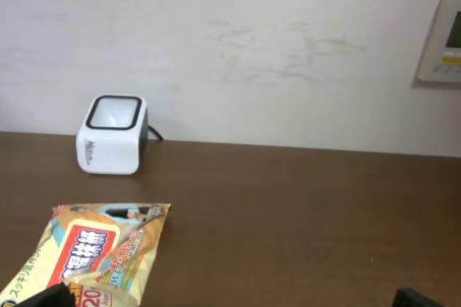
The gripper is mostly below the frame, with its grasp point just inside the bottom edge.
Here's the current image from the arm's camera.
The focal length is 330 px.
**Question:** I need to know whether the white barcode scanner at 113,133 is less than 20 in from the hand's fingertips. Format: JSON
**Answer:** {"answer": true}

